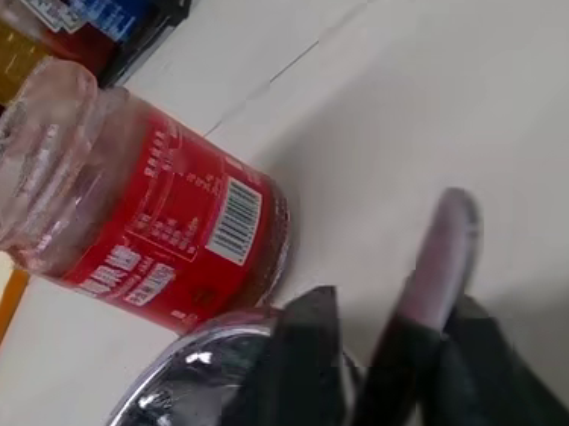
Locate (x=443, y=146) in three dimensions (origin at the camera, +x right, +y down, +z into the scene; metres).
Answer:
(0.040, -0.017, 0.149)

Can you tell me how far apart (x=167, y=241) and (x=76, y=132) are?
0.123 feet

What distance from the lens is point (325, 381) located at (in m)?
0.068

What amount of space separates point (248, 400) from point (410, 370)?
2.2 centimetres

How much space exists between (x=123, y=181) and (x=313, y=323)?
0.318 ft

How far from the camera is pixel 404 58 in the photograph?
184 millimetres

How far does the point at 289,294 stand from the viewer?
0.173m

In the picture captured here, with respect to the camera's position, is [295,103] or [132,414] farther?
[295,103]

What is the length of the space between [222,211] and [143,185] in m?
0.025

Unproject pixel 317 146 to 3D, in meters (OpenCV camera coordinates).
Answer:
(0.011, -0.022, 0.199)

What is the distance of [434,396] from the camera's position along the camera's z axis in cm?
7.6

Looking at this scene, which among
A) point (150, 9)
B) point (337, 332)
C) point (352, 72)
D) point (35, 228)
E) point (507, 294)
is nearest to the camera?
point (337, 332)

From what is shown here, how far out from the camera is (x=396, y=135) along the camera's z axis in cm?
16.7

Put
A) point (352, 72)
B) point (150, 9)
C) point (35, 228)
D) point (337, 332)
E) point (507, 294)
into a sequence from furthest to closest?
point (150, 9) > point (352, 72) > point (35, 228) > point (507, 294) > point (337, 332)

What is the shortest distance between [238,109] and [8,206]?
0.132 meters

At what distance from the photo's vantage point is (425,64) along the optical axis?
17.3cm

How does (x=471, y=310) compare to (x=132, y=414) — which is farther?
(x=132, y=414)

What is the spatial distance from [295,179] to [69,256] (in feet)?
0.248

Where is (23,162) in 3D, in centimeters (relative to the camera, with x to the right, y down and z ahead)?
(-6.5, -1.2, 15.3)

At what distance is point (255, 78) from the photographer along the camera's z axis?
0.269m

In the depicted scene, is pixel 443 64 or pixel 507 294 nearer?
pixel 507 294

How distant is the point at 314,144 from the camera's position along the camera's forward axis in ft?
0.657

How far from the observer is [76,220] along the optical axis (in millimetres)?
157
